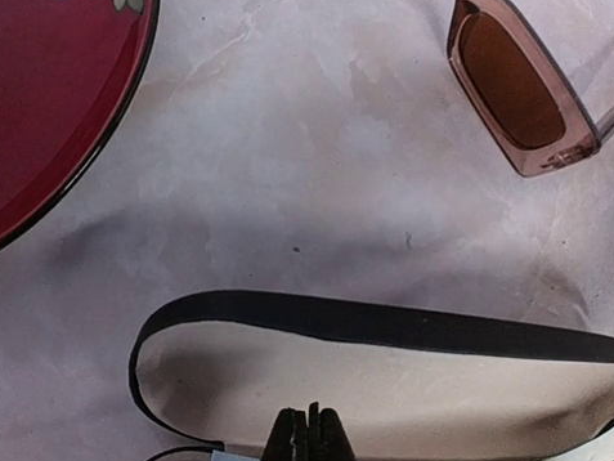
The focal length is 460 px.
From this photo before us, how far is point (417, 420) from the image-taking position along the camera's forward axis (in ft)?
0.426

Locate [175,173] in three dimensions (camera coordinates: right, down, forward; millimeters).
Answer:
(-40, -17, 133)

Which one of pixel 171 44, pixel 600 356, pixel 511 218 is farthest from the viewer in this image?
pixel 511 218

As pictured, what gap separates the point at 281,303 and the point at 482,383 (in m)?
0.066

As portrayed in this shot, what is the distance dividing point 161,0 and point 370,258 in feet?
0.370

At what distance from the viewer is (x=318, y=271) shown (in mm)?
139

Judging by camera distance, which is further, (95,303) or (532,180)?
(532,180)

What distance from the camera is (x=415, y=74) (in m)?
0.155

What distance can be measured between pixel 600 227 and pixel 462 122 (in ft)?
0.263

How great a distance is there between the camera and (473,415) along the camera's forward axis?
0.422ft

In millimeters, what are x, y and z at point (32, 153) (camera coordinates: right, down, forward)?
(-79, -21, 114)

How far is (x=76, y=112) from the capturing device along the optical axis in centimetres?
11.4

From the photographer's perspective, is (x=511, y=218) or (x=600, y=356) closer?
(x=600, y=356)

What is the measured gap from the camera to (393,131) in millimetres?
150

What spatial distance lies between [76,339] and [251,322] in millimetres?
64

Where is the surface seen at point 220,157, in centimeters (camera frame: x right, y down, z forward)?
(-2.6, -2.2, 13.6)

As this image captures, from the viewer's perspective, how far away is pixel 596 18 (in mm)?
188

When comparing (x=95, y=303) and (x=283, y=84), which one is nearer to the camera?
(x=95, y=303)

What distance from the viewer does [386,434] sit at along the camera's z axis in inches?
5.20

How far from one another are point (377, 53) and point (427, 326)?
0.100m

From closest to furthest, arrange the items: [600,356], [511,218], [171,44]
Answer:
1. [600,356]
2. [171,44]
3. [511,218]

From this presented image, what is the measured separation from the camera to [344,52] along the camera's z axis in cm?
15.0

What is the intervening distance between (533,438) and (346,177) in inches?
4.45
